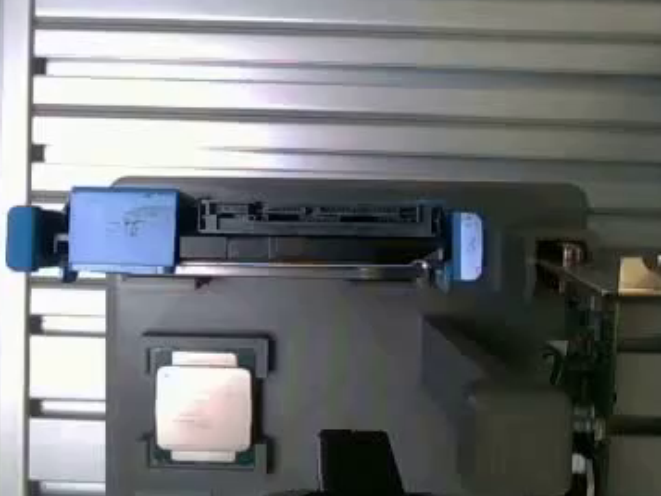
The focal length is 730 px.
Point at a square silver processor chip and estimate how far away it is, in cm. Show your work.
Pixel: (200, 402)
Opposite edges: (156, 413), (250, 413)
Size in pixels = 250 - 156 = 94 px
Actual size ≈ 4.1 cm
Depth = focal length × actual size / size in pixels = 730 × 4.1 / 94 = 31.8 cm
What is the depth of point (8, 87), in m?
0.339
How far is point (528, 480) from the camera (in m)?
0.192
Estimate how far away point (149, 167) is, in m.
0.338
